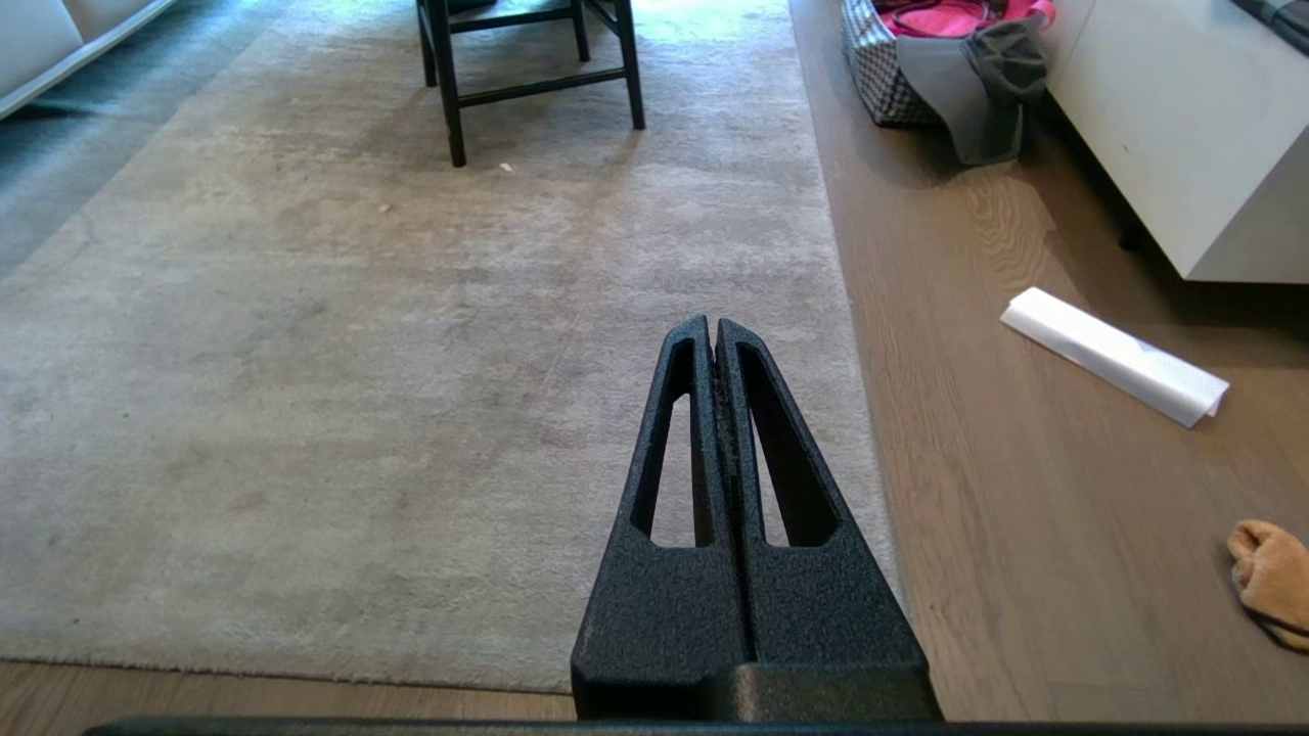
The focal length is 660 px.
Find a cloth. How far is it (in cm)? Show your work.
Location: (1272, 577)
Edge pixels: (1267, 521), (1267, 630)
Size in pixels = 630 - 521 = 109 px
Real size: about 12.3 cm
Distance = focal length * real size / size in pixels = 660 * 12.3 / 109 = 74.5 cm
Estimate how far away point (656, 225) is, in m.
1.228
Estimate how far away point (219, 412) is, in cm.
94.0
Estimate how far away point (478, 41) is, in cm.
174.2
